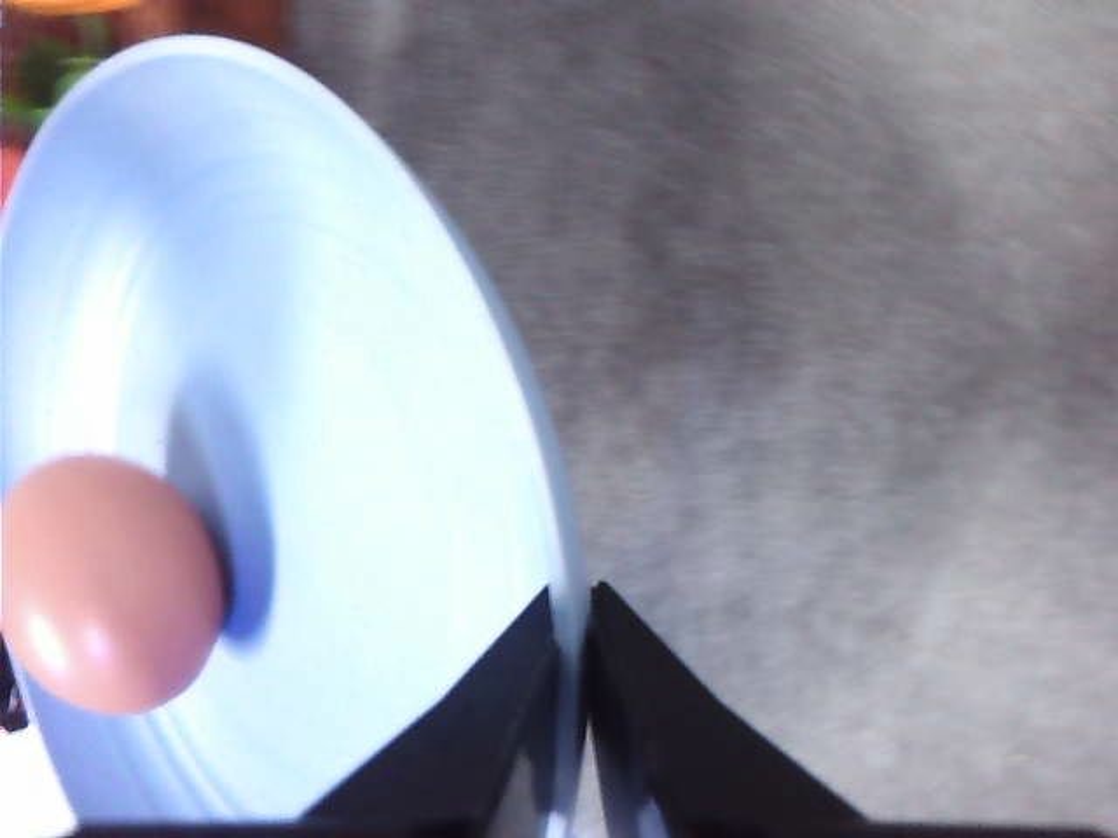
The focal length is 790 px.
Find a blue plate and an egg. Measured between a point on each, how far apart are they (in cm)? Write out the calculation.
Blue plate: at (250, 313), depth ≈ 16.9 cm
Egg: at (114, 583), depth ≈ 16.5 cm
Gap across the image ≈ 6.3 cm
Depth gap = 16.9 - 16.5 = 0.4 cm
Total distance = √(gap across the image² + depth gap²) = √(6.3² + 0.4²) = 6.3 cm
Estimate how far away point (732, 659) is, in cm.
19.3
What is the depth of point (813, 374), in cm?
17.8
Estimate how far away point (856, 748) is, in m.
0.18
